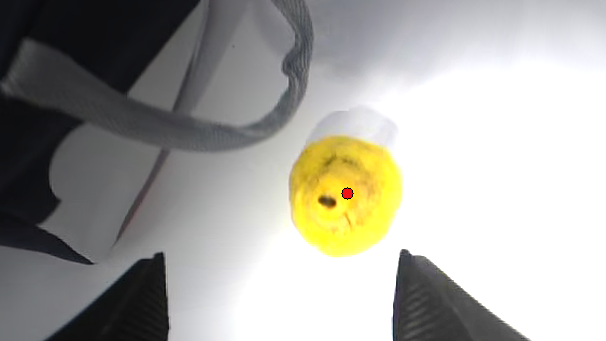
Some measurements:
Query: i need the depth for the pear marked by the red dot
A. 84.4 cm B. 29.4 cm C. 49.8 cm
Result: B.
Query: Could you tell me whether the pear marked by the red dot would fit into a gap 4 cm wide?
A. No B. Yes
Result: A.
